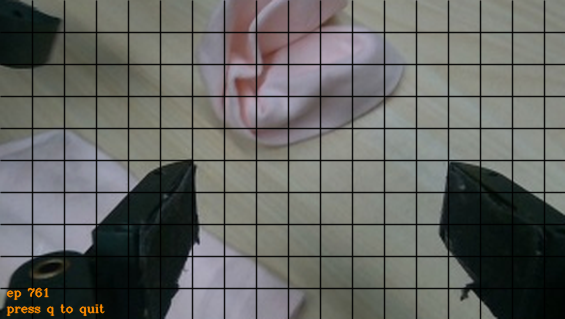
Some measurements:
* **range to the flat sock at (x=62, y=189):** 18.2 centimeters
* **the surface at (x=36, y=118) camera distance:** 20.2 centimeters
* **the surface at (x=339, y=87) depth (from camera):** 16.3 centimeters
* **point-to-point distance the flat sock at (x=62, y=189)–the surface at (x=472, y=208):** 17.6 centimeters
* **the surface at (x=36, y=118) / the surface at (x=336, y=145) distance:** 15.8 centimeters
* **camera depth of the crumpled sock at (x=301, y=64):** 17.4 centimeters
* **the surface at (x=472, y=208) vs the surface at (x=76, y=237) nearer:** the surface at (x=472, y=208)
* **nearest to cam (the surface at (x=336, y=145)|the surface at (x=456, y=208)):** the surface at (x=456, y=208)
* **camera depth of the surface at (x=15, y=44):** 12.3 centimeters
